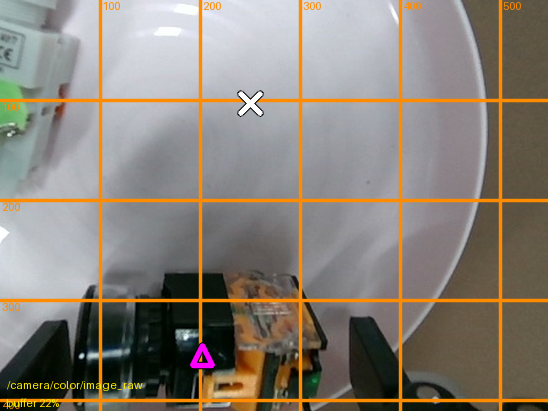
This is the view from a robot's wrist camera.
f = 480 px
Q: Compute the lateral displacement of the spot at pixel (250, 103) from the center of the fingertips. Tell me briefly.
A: Something like 1.4 cm to the right.
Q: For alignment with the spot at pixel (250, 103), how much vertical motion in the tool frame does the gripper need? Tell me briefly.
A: Moving 7.7 cm up aligns it.
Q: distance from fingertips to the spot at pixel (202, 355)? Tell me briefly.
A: 3.8 cm in a straight line.
